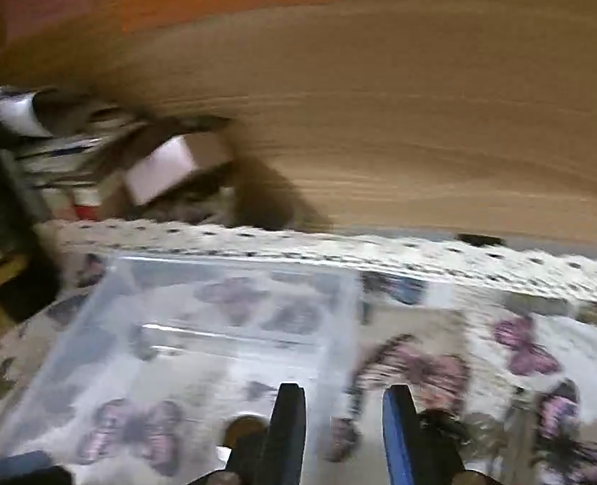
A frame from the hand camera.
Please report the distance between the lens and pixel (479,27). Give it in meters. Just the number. 0.291
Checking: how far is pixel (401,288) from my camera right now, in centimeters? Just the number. 32.4
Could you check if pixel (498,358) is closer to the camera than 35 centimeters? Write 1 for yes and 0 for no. 1
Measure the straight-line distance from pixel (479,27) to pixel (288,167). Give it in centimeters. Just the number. 21.5
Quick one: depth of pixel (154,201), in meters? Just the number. 0.388
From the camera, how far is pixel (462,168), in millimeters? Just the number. 366
